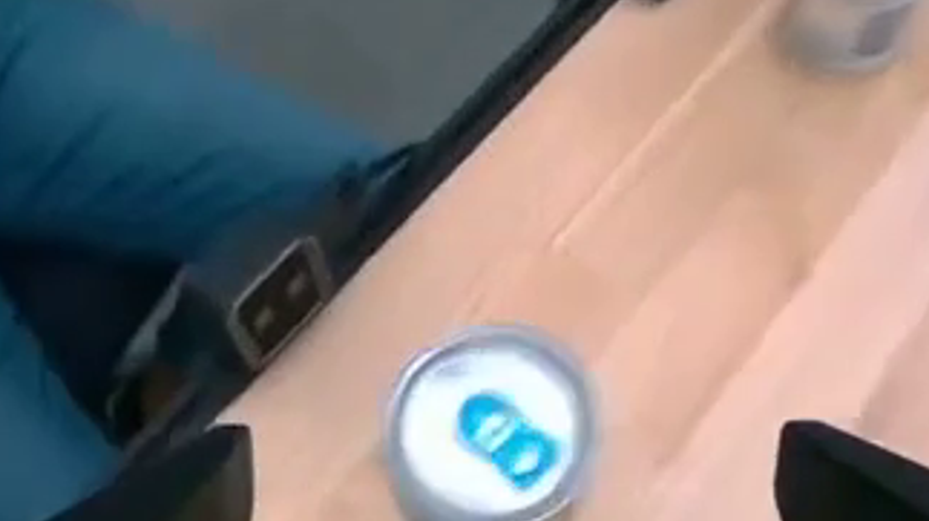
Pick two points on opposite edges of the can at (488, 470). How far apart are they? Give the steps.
True size ≈ 4.7 cm
Opposite edges: (389, 470), (591, 470)
Size in pixels = 591 − 389 = 202 px
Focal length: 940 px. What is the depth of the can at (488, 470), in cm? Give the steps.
Distance = focal length × true size ÷ size in pixels = 940 × 4.7 ÷ 202 = 21.9 cm
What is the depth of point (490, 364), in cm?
22.9
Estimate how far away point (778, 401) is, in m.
0.36
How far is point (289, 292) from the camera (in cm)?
35.6
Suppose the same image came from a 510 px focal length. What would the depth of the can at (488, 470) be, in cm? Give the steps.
Distance = focal length × true size ÷ size in pixels = 510 × 4.7 ÷ 202 = 11.9 cm
